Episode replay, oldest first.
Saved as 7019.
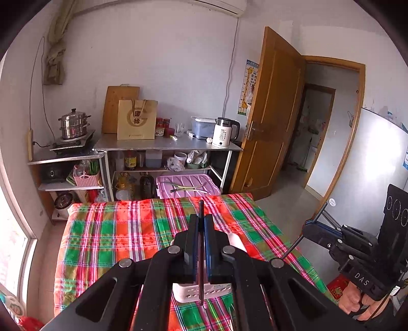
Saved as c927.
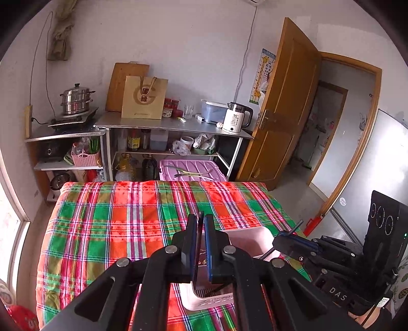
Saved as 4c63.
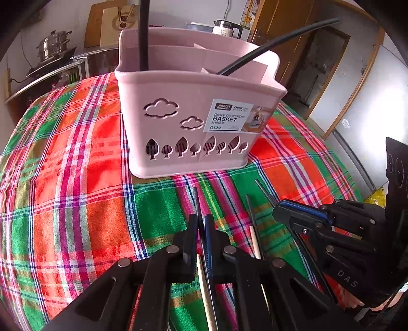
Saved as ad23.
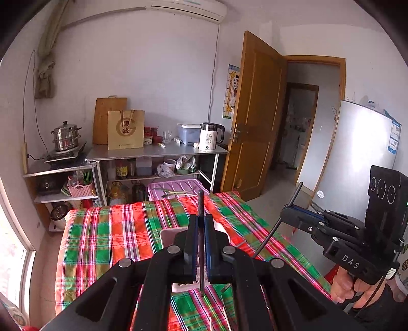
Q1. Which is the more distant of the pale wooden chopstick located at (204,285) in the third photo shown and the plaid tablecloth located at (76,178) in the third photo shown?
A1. the plaid tablecloth

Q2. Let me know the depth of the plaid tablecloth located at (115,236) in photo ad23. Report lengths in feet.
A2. 1.4 ft

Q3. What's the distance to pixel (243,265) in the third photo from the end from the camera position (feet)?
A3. 0.2 ft

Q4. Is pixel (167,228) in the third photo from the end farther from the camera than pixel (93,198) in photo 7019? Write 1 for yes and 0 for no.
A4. 0

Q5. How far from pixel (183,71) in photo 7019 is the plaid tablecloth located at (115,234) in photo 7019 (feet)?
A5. 4.7 ft

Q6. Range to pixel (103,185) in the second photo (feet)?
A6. 1.4 ft

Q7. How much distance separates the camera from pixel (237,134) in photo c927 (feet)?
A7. 3.9 ft

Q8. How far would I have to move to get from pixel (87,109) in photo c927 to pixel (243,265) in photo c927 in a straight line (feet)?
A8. 4.2 ft

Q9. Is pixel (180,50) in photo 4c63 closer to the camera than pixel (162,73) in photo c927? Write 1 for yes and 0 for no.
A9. 1

